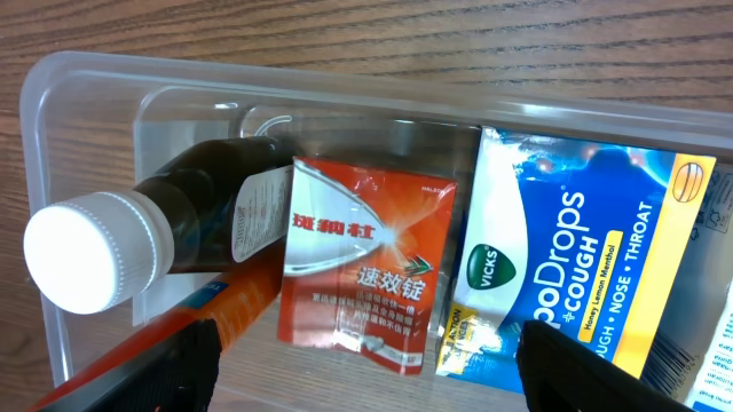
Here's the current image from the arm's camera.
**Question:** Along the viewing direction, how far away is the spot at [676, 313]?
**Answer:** 5.5 inches

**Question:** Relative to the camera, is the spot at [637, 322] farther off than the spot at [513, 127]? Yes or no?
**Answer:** no

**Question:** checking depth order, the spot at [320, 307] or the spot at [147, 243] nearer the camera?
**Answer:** the spot at [147, 243]

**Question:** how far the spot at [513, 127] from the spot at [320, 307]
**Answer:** 4.7 inches

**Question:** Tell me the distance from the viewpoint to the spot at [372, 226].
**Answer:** 6.1 inches

